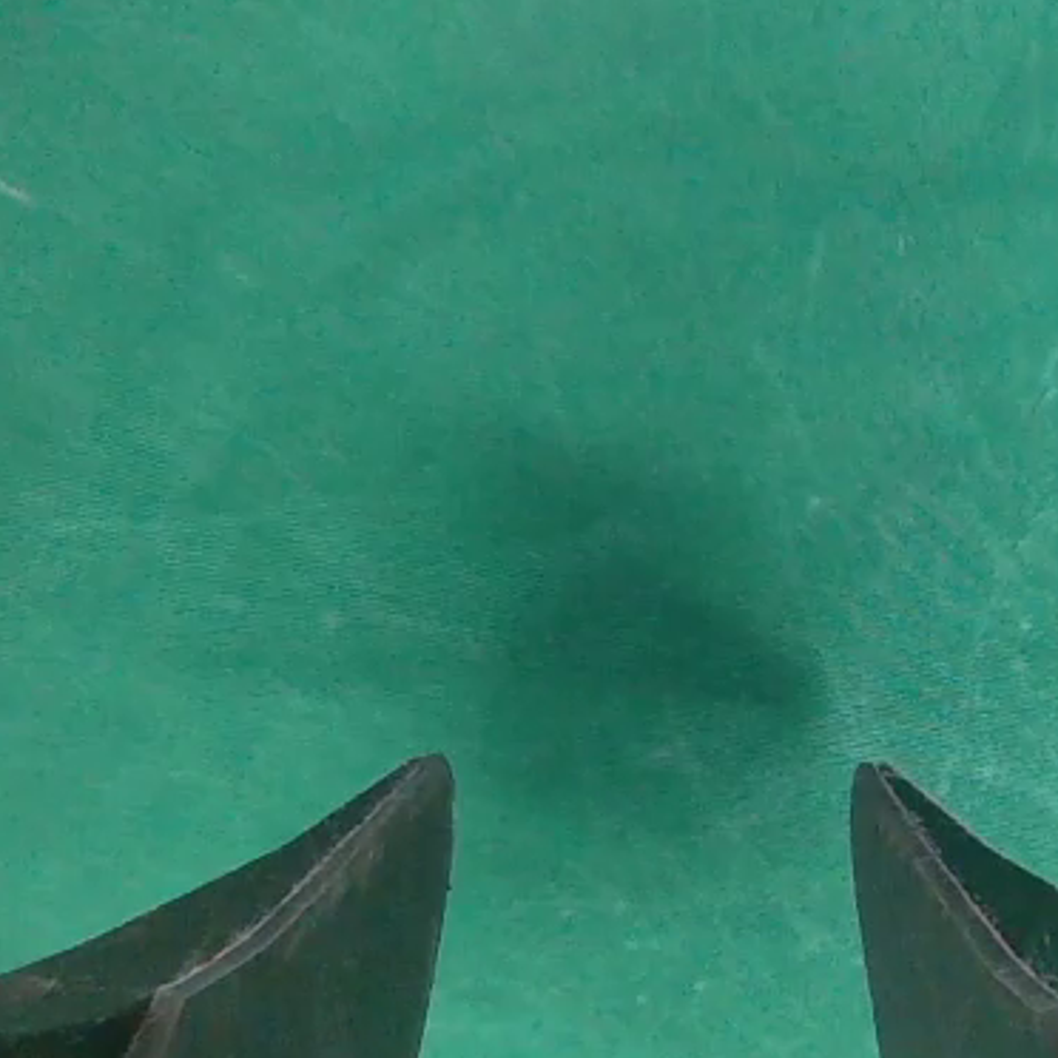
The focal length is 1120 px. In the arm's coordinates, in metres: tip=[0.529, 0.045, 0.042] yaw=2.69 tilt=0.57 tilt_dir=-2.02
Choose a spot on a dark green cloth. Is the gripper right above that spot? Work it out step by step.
Dark green cloth: pixel (664, 388)
Going straight down, the gripper lands at: (656, 723)
Gap right in the image ≈ 0.001 m
Gap up in the image ≈ 0.051 m
Image right, in the arm's axes = (cos(yaw), sin(yaw)) = (cos(2.69), sin(2.69)) = (-0.900, 0.436)
Image up, in the arm's axes = (-sin(yaw), cos(yaw)) = (-0.436, -0.900)
Move = gap right × image right + gap up × image up = 0.001 × (-0.900, 0.436) + 0.051 × (-0.436, -0.900) = (-0.023, -0.045) m
Goal = tip + move = (0.529, 0.045) + (-0.023, -0.045) = (0.506, 0.000) m
Distance to move = √((-0.023)² + (-0.045)²) = 0.051 m
Lined up (within 0.02 m)? 0.051 ≥ 0.02, so no
